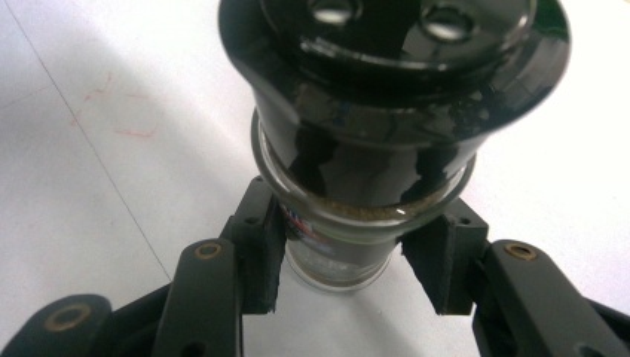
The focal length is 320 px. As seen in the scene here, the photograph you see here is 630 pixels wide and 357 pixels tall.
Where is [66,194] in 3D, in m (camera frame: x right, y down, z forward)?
(-0.107, 0.007, 0.139)

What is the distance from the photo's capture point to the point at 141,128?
15.5 cm

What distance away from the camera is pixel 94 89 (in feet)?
0.543

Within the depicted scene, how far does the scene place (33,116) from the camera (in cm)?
15.7

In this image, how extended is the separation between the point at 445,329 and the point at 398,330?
0.055ft

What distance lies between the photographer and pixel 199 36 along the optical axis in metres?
0.184

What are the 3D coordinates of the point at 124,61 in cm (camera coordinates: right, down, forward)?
(-10.4, -6.3, 17.5)

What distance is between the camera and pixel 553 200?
13.9cm

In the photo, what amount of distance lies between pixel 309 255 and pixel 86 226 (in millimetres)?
109

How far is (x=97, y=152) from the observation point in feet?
0.486

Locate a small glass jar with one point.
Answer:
(338, 258)

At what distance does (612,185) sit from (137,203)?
0.208 m

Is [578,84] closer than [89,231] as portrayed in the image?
No

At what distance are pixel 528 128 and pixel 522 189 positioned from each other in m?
0.035

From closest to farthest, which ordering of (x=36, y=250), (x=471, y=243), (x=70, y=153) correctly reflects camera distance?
(x=471, y=243)
(x=36, y=250)
(x=70, y=153)

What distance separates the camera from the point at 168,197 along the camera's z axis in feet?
0.455

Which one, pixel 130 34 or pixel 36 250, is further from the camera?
pixel 130 34

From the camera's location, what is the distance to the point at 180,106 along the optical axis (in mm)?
161
